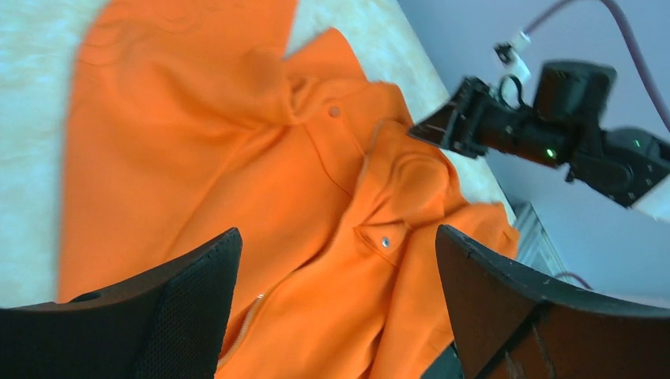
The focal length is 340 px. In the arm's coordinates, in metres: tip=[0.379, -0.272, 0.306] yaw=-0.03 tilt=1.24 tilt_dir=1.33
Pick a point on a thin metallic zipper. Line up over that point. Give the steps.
Thin metallic zipper: pixel (249, 318)
Going straight down, the gripper lands at: (210, 272)
Gap right in the image ≈ 0.045 m
Gap up in the image ≈ -0.047 m
Image right, in the arm's axes = (cos(yaw), sin(yaw)) = (cos(-0.03), sin(-0.03)) = (1.000, -0.030)
Image up, in the arm's axes = (-sin(yaw), cos(yaw)) = (0.030, 1.000)
Move = gap right × image right + gap up × image up = 0.045 × (1.000, -0.030) + (-0.047) × (0.030, 1.000) = (0.044, -0.048) m
Goal = tip + move = (0.379, -0.272) + (0.044, -0.048) = (0.423, -0.320) m
Distance to move = √(0.044² + (-0.048)²) = 0.065 m
Lined up before moving (within 0.02 m)? 0.065 ≥ 0.02, so no
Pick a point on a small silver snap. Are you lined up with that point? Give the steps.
Small silver snap: pixel (385, 242)
Going straight down, the gripper lands at: (210, 272)
Gap right in the image ≈ 0.235 m
Gap up in the image ≈ 0.053 m
Image right, in the arm's axes = (cos(yaw), sin(yaw)) = (cos(-0.03), sin(-0.03)) = (1.000, -0.030)
Image up, in the arm's axes = (-sin(yaw), cos(yaw)) = (0.030, 1.000)
Move = gap right × image right + gap up × image up = 0.235 × (1.000, -0.030) + 0.053 × (0.030, 1.000) = (0.237, 0.046) m
Goal = tip + move = (0.379, -0.272) + (0.237, 0.046) = (0.616, -0.226) m
Distance to move = √(0.237² + 0.046²) = 0.241 m
Lined up (within 0.02 m)? 0.241 ≥ 0.02, so no
